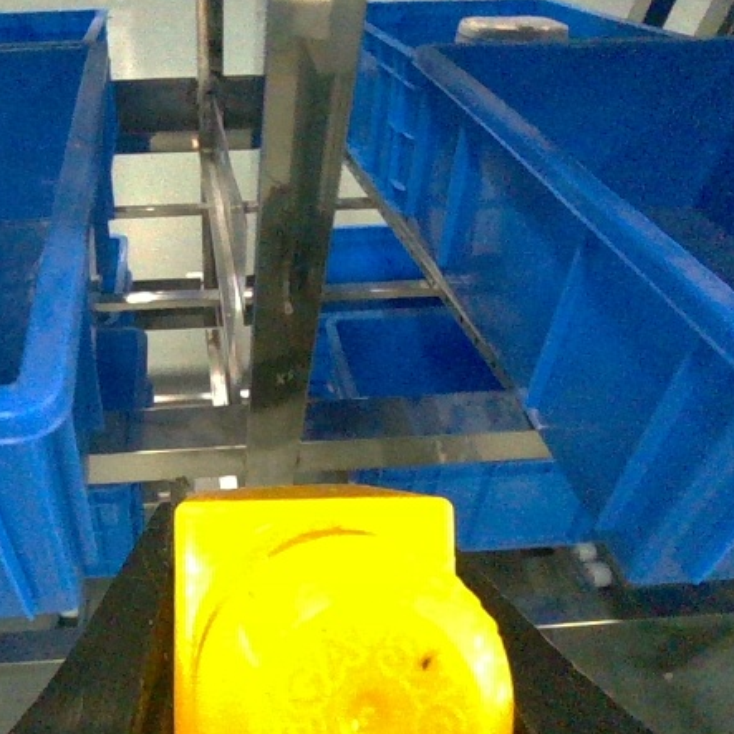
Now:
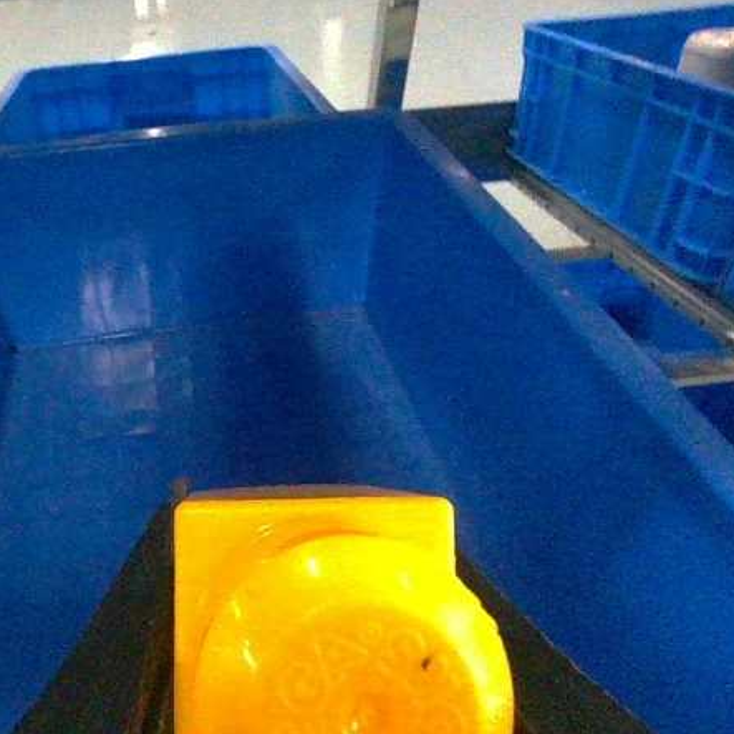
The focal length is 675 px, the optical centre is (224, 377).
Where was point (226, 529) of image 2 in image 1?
moved
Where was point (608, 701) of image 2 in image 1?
on the gripper
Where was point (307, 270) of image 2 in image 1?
[51, 183]
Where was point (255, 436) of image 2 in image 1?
out of view
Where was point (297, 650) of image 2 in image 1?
moved
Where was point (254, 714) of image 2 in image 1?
moved
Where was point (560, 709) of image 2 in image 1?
on the gripper
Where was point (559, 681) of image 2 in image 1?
on the gripper
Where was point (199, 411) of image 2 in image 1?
out of view
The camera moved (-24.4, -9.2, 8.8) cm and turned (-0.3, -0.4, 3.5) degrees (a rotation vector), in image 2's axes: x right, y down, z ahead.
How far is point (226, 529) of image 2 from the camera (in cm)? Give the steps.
In image 1: it moved, so can't triangulate
Depth ≈ 7.1 cm
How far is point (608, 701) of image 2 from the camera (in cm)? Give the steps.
In image 1: it moves with the camera, so can't triangulate
Depth ≈ 6.5 cm
